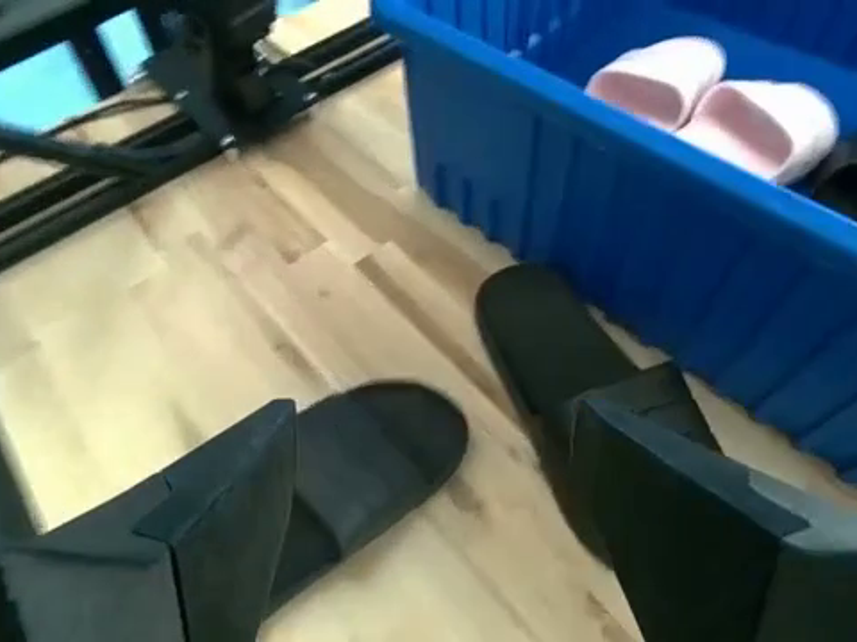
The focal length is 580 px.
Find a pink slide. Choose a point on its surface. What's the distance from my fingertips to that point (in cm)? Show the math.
Where the fingertips would meet: pixel (442, 422), depth ≈ 10.9 cm
Pink slide: pixel (763, 123), depth ≈ 48.4 cm
Ahead = object depth - fingertip depth = 48.4 - 10.9 = 37.5 cm
Right of the fingertips ≈ 30.6 cm
Down from the fingertips ≈ -18.7 cm
Total distance = √(ahead² + right² + down²) = √(37.5² + 30.6² + (-18.7)²) = 51.9 cm
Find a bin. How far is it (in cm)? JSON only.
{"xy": [791, 304], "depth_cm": 31.9}
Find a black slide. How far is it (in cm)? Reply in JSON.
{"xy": [557, 357], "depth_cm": 42.0}
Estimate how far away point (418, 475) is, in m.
0.362
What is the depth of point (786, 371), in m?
0.361
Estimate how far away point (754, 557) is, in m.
0.062
